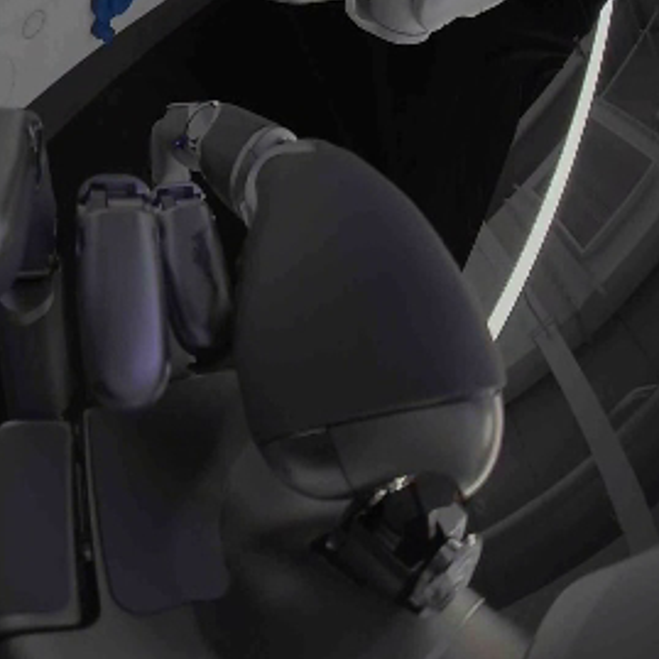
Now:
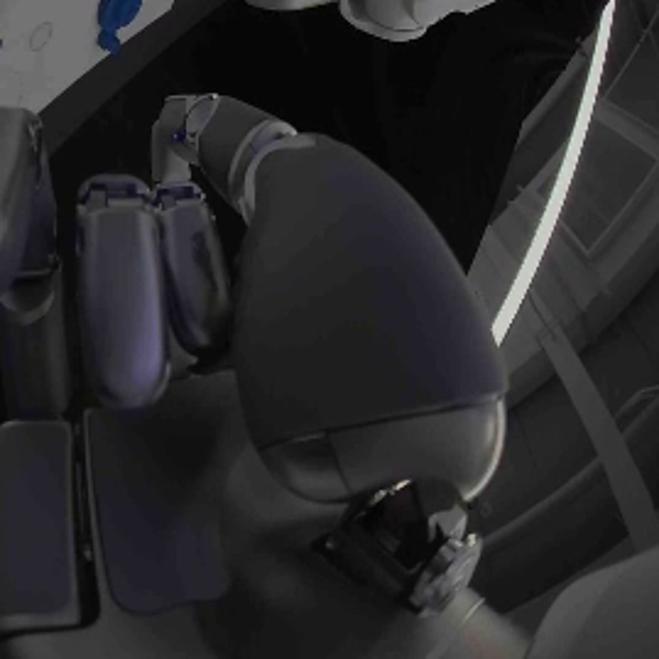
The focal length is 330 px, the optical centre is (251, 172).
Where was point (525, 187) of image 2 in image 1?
[521, 185]
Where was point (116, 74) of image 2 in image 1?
[110, 64]
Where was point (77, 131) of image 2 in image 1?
[71, 121]
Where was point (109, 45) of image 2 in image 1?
[103, 34]
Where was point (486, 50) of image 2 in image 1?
[483, 46]
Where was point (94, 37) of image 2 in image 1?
[88, 26]
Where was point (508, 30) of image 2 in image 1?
[505, 27]
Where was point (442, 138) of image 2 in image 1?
[438, 134]
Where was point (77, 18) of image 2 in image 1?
[70, 6]
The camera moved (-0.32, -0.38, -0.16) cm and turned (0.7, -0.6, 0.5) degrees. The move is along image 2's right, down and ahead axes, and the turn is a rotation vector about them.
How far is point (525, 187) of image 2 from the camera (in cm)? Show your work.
Same point in image 1: (521, 185)
Lens distortion: too large to triangulate
Depth: about 224.8 cm
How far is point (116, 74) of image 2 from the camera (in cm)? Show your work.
Same point in image 1: (110, 64)
Lens distortion: too large to triangulate
Depth: about 42.8 cm
